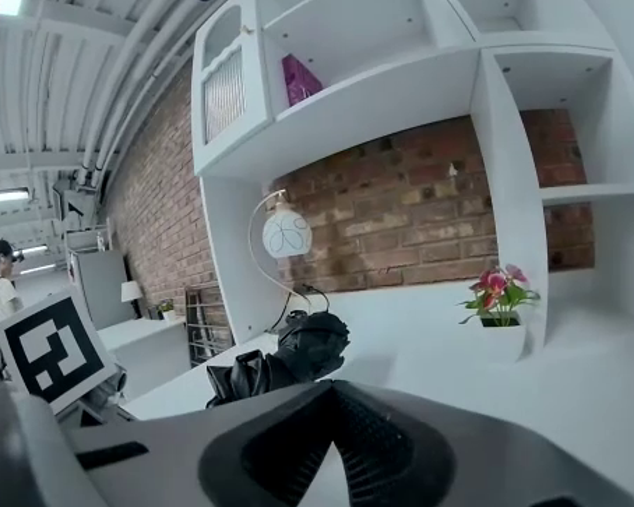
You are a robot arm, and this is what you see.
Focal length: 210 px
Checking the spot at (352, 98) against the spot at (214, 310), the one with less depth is the spot at (352, 98).
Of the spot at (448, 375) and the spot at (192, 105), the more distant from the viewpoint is the spot at (192, 105).
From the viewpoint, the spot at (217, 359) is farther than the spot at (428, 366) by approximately 8 inches.
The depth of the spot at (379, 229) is 26 inches.
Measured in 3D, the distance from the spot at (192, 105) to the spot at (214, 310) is 41 inches.
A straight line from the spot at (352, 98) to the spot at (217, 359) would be 28 inches long.
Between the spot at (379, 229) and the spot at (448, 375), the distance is 19 inches.
